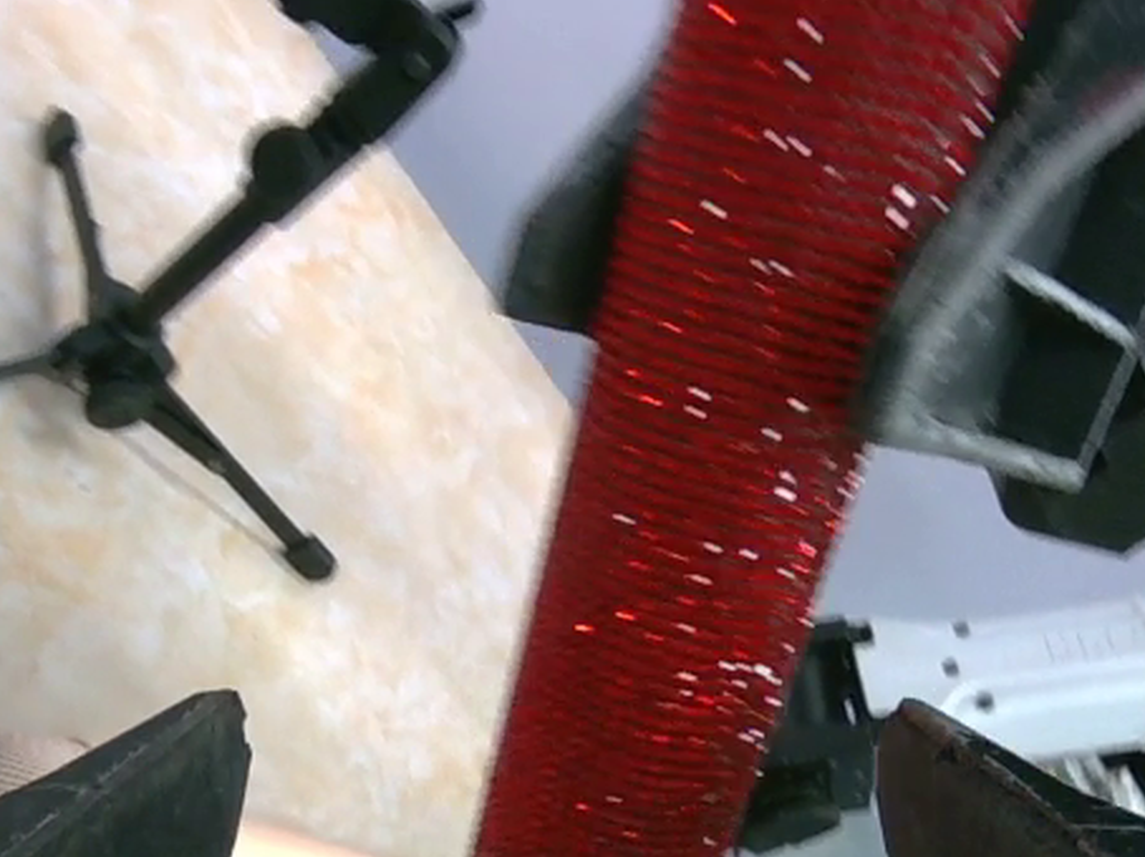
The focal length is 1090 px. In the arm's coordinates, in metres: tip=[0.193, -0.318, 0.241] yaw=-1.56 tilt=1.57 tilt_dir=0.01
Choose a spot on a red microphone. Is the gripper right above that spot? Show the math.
Red microphone: pixel (825, 81)
Spot straight below the gripper: (549, 726)
Offset right in the picture: about -0.037 m, after correcting for the viewing angle (in raw pixels, the point is right of the landing spot)
Offset up in the picture: about 0.030 m
Picture right, in the arm's axes = (cos(yaw), sin(yaw)) = (cos(-1.56), sin(-1.56)) = (0.011, -1.000)
Picture up, in the arm's axes = (-sin(yaw), cos(yaw)) = (1.000, 0.011)
Move = offset right * picture right + offset up * picture up = -0.037 * (0.011, -1.000) + 0.030 * (1.000, 0.011) = (0.030, 0.037) m
Target = tip + move = (0.193, -0.318) + (0.030, 0.037) = (0.223, -0.281) m
Distance to move = sqrt(0.030^2 + 0.037^2) = 0.048 m
Lined up (within 0.02 m)? 0.048 >= 0.02, so no
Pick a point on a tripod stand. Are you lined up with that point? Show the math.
Tripod stand: pixel (112, 359)
Spot straight below the gripper: (549, 726)
Offset right in the picture: about -0.023 m
Offset up in the picture: about 0.219 m
Picture right, in the arm's axes = (cos(yaw), sin(yaw)) = (cos(-1.56), sin(-1.56)) = (0.011, -1.000)
Picture up, in the arm's axes = (-sin(yaw), cos(yaw)) = (1.000, 0.011)
Move = offset right * picture right + offset up * picture up = -0.023 * (0.011, -1.000) + 0.219 * (1.000, 0.011) = (0.219, 0.025) m
Target = tip + move = (0.193, -0.318) + (0.219, 0.025) = (0.412, -0.293) m
Distance to move = sqrt(0.219^2 + 0.025^2) = 0.220 m
Lined up (within 0.02 m)? 0.220 >= 0.02, so no
